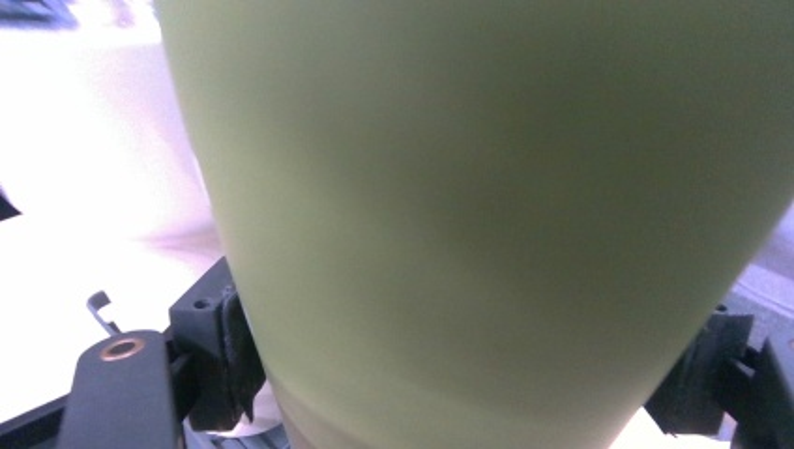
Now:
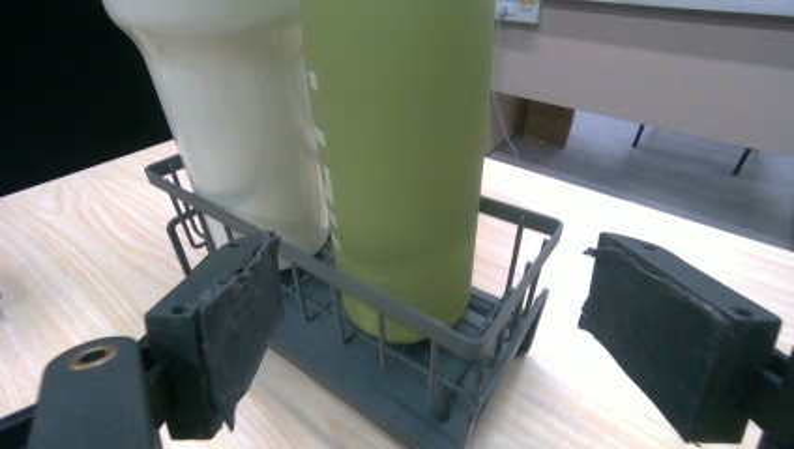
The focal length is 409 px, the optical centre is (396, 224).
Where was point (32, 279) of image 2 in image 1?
out of view
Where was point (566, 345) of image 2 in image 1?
out of view
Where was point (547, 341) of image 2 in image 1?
out of view
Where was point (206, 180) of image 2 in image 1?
hidden
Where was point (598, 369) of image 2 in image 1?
out of view
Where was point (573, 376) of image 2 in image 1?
out of view
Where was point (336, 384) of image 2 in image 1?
out of view
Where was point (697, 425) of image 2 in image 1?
on the gripper
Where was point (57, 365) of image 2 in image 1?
on the gripper
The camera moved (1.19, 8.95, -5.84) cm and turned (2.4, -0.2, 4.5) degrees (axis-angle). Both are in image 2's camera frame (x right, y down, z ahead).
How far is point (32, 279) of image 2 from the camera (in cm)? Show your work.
Match in image 1: out of view, so can't triangulate
Depth ≈ 31.9 cm
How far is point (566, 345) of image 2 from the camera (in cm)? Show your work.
Match in image 1: out of view, so can't triangulate
Depth ≈ 26.4 cm
